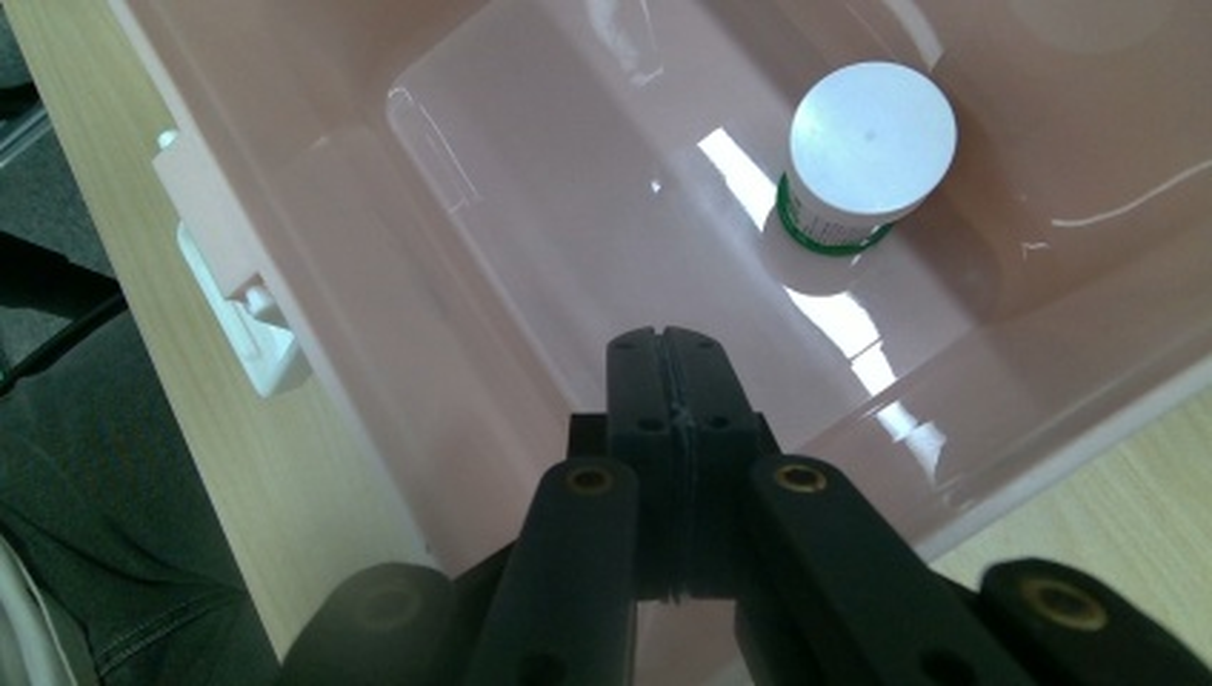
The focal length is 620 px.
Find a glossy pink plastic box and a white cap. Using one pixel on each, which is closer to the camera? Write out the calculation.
Glossy pink plastic box: pixel (478, 172), depth ≈ 23.6 cm
White cap: pixel (873, 124), depth ≈ 15.8 cm
Comparison: 15.8 < 23.6
Closer: white cap
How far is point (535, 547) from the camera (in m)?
0.06
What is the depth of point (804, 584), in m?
0.06
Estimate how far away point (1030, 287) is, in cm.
19.0
